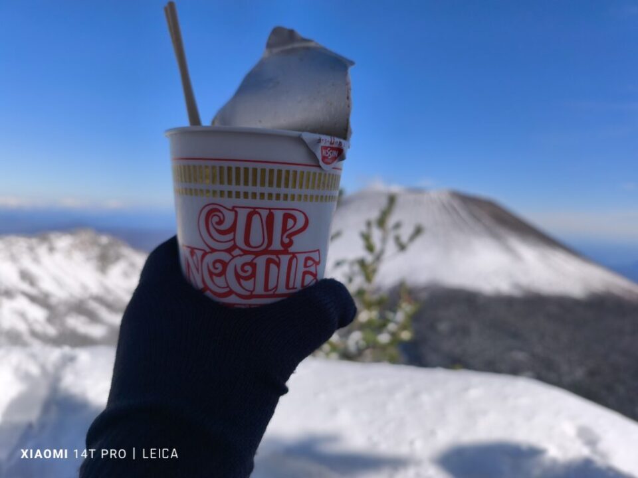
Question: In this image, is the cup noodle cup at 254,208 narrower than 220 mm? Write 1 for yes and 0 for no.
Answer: 1

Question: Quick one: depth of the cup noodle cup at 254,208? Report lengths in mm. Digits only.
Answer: 307

